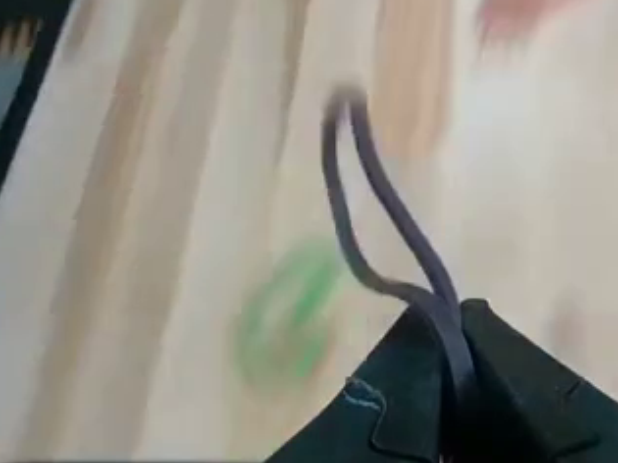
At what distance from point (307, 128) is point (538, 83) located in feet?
0.390

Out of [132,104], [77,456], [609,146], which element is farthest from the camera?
[132,104]

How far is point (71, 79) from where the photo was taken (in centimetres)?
43.3

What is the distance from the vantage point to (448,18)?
1.072 ft

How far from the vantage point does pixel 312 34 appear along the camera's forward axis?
362 mm

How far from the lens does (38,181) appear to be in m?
0.403

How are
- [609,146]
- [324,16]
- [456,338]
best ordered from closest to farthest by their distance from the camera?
[456,338] → [609,146] → [324,16]

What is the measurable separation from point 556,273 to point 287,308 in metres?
0.120

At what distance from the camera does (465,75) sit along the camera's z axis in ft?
1.009

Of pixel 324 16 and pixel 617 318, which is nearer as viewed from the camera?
pixel 617 318

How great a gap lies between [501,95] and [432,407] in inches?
10.00

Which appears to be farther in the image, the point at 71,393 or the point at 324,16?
the point at 324,16

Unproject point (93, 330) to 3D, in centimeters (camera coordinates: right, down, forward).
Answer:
(-10.6, 4.9, 33.7)

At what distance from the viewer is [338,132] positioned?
1.068ft

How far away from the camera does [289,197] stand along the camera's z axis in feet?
1.054

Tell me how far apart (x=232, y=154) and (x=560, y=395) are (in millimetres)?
295

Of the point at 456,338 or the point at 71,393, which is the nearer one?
the point at 456,338

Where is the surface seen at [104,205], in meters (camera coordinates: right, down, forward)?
(-0.111, -0.015, 0.371)

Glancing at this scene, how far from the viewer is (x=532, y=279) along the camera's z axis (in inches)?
9.93

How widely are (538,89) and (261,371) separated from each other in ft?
0.594

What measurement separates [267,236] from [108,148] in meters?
0.131

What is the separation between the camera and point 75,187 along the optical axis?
38.7 cm

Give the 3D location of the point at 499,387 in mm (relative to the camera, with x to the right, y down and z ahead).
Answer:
(22, 18, 73)
